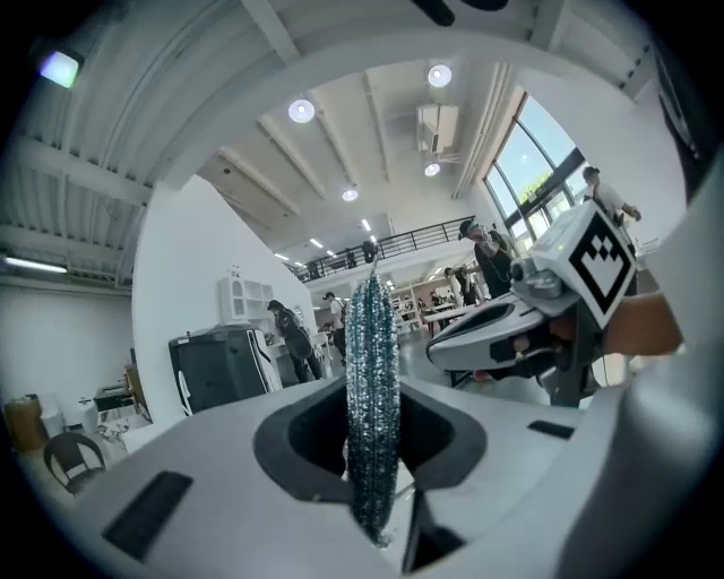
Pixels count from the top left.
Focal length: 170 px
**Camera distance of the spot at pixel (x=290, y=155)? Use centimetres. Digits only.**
407.5

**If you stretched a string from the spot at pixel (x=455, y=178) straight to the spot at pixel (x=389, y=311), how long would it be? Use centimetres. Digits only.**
748.1

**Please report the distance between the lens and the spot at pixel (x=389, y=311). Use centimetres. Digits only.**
8.3

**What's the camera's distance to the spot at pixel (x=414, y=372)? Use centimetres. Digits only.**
237.7

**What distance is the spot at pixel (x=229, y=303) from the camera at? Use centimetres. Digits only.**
211.2

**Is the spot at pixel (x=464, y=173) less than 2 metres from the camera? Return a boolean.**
False

